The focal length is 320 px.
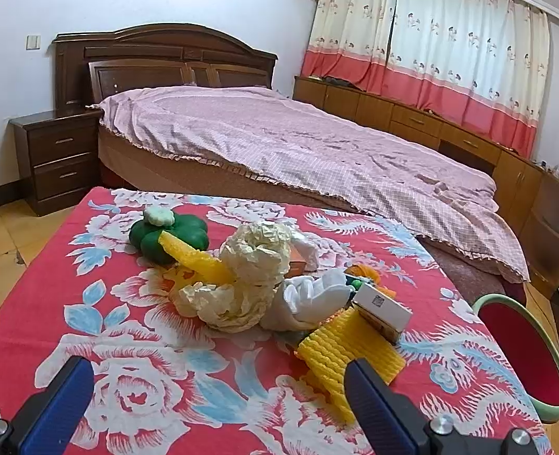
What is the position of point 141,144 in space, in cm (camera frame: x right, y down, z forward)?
(-57.7, -37.3, 126.3)

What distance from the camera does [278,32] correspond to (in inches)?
111.38

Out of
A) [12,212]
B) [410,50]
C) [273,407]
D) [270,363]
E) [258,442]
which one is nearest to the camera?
[258,442]

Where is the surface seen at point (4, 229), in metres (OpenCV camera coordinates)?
(-1.359, -0.038, 1.180)

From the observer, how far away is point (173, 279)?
31.3 centimetres

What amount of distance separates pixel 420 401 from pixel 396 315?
0.298 feet

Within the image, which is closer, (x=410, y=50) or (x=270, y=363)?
(x=270, y=363)

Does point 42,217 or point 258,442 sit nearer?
point 258,442

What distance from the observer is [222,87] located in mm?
2359

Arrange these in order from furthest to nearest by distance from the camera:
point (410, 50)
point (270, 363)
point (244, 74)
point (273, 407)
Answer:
point (410, 50)
point (244, 74)
point (270, 363)
point (273, 407)

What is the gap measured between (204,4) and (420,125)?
7.097 ft

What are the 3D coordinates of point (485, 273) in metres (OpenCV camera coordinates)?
(0.553, 0.098, 0.720)

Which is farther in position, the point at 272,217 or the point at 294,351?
the point at 272,217

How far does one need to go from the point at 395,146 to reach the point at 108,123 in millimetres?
1595

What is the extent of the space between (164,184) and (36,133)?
735 mm

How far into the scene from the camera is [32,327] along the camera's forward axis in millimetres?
210

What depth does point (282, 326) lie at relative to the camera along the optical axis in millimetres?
269

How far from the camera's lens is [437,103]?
2.85 m

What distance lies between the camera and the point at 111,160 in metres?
1.43

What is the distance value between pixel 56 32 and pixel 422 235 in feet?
6.62

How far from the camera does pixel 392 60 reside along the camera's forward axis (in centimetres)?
296.3

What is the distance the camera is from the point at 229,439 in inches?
7.01

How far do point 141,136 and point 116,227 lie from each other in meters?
1.06
